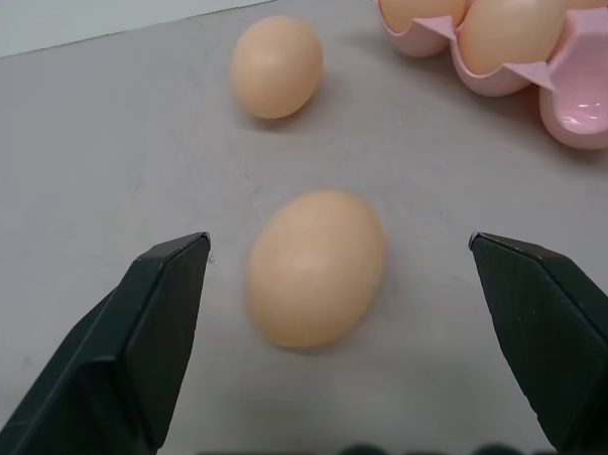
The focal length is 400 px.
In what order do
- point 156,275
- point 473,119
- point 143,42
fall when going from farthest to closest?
point 143,42
point 473,119
point 156,275

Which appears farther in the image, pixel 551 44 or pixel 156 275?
pixel 551 44

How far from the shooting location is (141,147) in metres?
0.174

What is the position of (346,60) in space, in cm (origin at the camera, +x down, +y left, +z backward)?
(-8.7, -2.2, -20.6)

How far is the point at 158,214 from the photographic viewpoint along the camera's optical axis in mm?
154

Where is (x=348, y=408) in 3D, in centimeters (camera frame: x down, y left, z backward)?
(5.2, -1.3, -11.3)

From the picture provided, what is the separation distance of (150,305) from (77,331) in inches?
0.47

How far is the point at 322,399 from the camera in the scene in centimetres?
11.5

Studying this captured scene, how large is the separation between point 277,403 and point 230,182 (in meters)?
0.088

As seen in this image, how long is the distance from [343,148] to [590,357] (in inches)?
5.04

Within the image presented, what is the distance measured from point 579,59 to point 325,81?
110 millimetres

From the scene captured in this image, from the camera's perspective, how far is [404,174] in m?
0.165

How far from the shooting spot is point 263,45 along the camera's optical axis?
0.159 m

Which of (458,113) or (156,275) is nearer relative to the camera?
(156,275)

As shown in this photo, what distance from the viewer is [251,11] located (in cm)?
23.1

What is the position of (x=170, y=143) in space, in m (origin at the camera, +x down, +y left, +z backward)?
(-0.037, 0.059, -0.175)

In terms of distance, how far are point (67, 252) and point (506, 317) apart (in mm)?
144

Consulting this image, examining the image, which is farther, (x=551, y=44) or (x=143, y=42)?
(x=143, y=42)

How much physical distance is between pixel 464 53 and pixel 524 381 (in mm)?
143

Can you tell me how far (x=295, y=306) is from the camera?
10.6cm

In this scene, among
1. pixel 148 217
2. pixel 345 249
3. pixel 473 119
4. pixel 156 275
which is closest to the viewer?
pixel 156 275

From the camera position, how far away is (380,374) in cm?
11.8

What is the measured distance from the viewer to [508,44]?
0.520 feet
